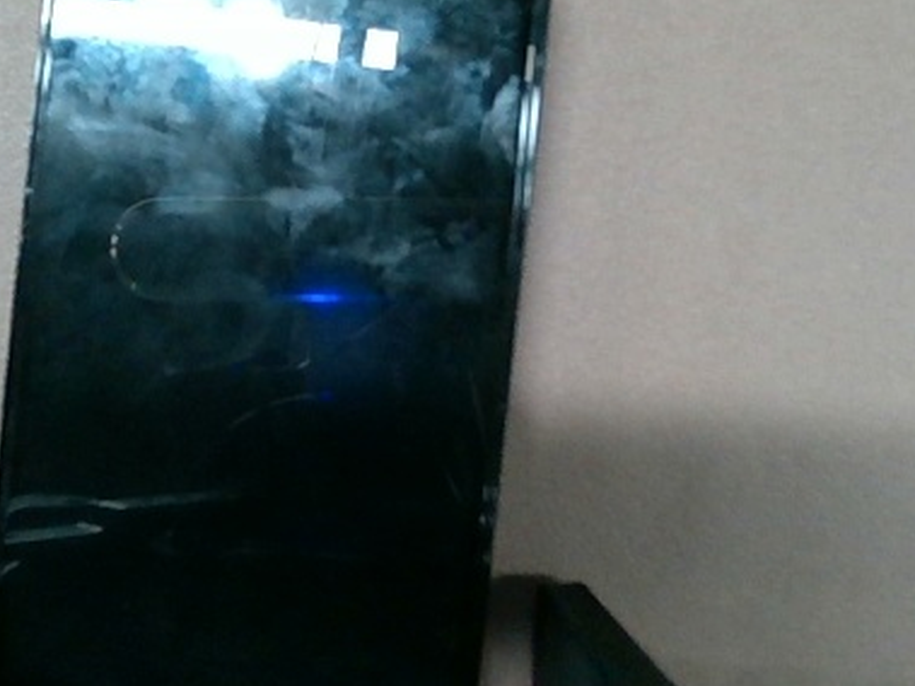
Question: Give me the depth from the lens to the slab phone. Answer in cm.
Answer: 12.8

